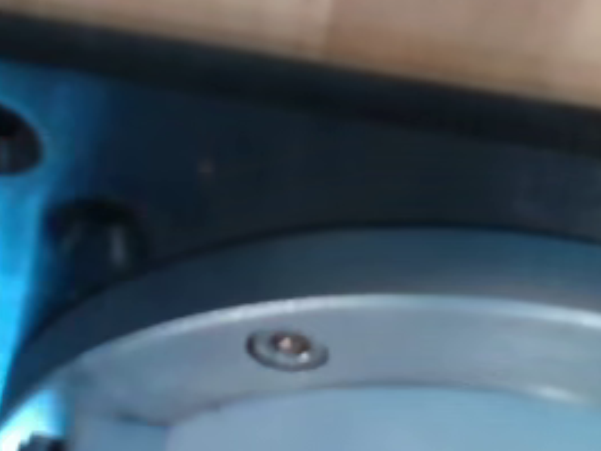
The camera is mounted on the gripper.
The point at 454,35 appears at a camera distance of 130 mm.
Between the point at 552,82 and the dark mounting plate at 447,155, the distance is 12 mm.
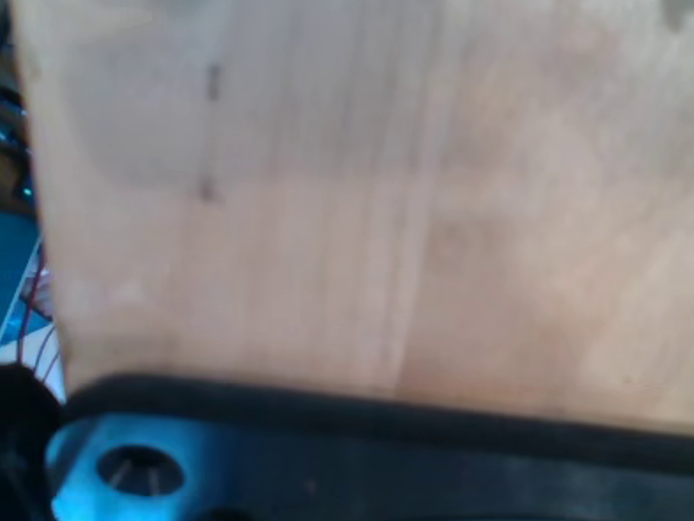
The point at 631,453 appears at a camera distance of 140 mm.
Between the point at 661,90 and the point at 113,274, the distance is 65 mm.
